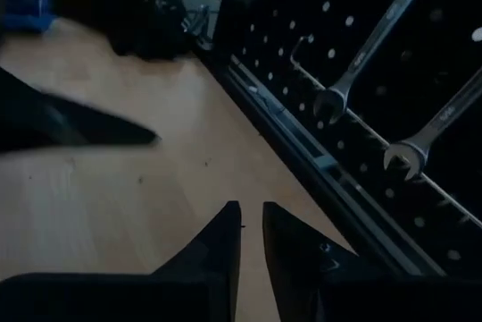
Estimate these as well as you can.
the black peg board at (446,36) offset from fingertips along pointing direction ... 129 millimeters.
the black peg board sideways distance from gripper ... Right: 151 millimeters.
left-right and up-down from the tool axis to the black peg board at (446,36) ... Right: 151 millimeters / up: 68 millimeters.
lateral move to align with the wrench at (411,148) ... Right: 127 millimeters.
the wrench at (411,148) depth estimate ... 209 millimeters.
